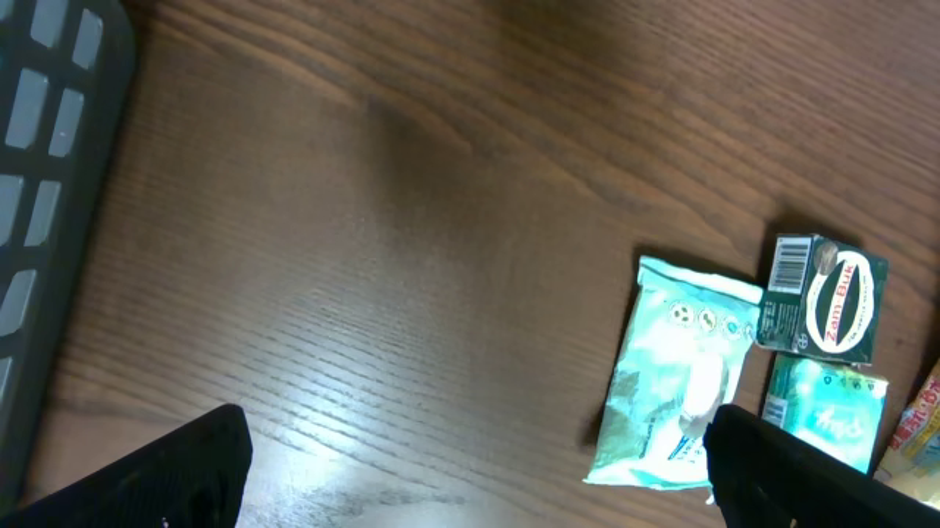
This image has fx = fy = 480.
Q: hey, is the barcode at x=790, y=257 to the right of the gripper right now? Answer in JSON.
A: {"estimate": true}
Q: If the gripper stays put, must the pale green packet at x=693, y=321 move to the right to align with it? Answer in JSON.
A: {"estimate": false}
